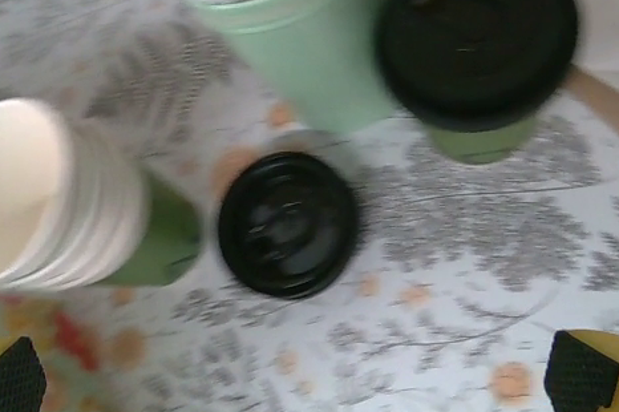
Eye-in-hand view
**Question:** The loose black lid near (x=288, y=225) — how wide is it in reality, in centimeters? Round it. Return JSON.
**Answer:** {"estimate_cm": 9}

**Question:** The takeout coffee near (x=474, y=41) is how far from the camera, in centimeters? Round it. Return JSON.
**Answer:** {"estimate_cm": 21}

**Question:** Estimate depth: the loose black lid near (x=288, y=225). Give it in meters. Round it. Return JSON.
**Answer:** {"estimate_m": 0.33}

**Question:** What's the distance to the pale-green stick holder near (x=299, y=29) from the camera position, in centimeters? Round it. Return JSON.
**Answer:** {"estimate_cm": 24}

